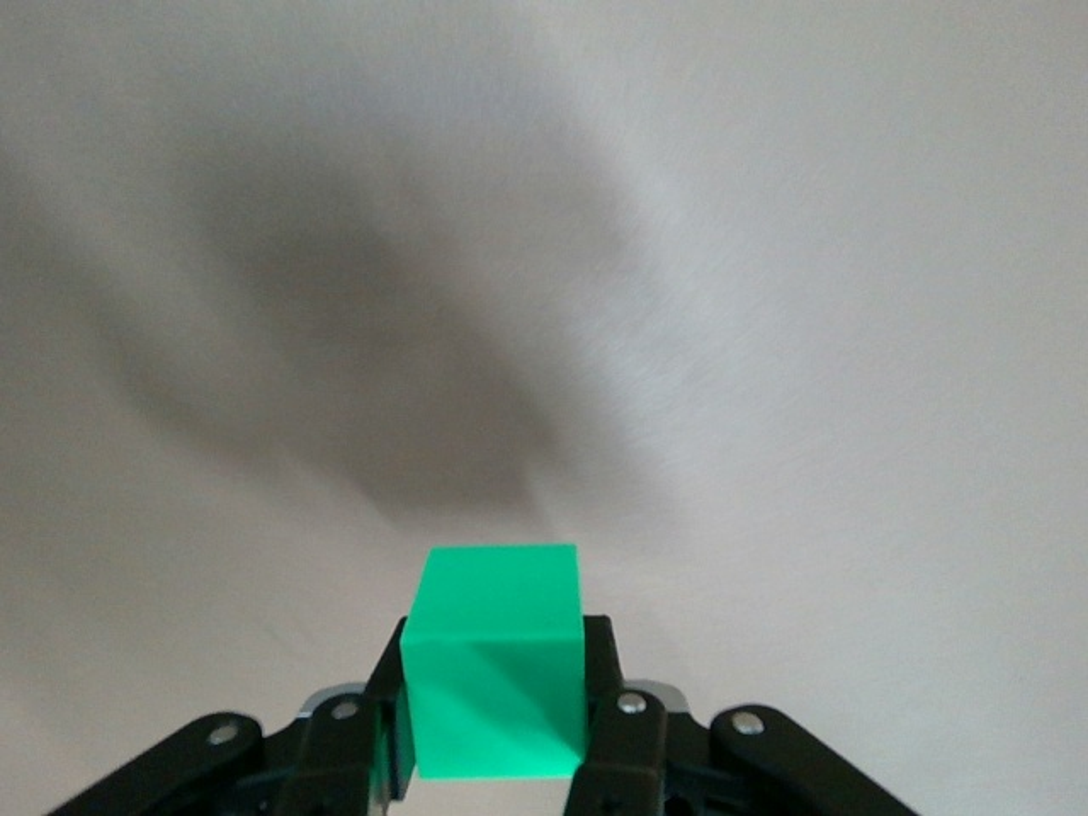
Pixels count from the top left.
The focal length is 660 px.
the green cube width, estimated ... 35 millimeters
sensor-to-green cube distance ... 126 millimeters
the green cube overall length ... 50 millimeters
